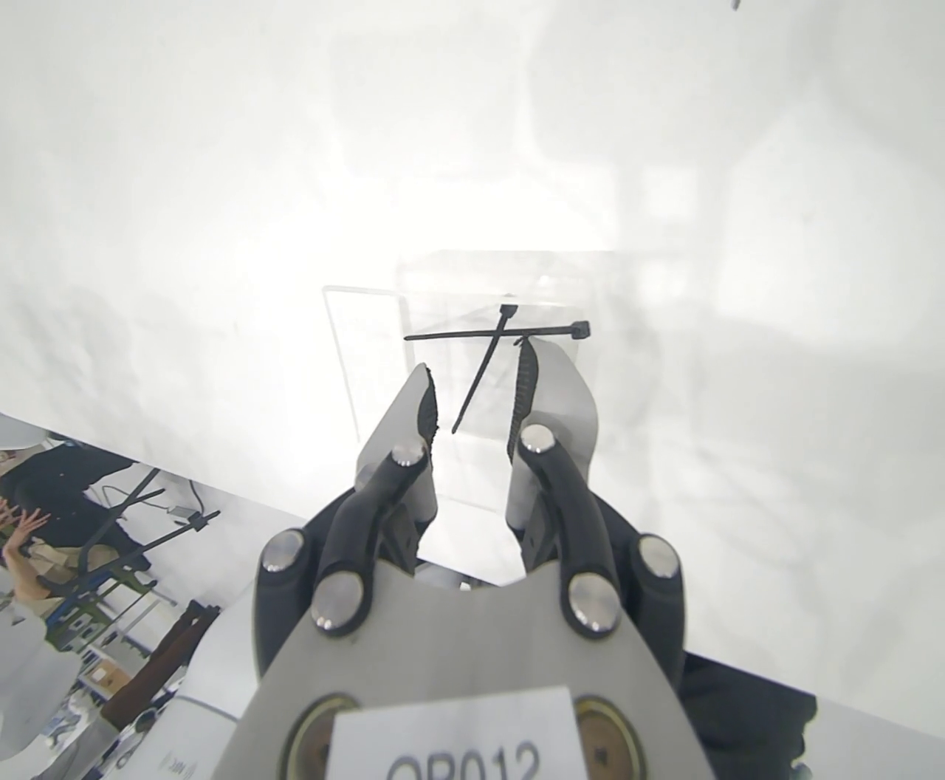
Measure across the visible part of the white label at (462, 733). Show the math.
Real size ≈ 3.2 cm
Opposite edges: (332, 733), (577, 733)
Size in pixels = 577 − 332 = 245 px
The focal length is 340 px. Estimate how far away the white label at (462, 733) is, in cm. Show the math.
Depth = focal length × real size ÷ size in pixels = 340 × 3.2 ÷ 245 = 4.4 cm
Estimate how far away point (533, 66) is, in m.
0.105
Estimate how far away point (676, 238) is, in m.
0.113
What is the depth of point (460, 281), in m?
0.145
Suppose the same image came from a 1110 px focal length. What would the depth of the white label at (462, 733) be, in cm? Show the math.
Depth = focal length × real size ÷ size in pixels = 1110 × 3.2 ÷ 245 = 14.5 cm
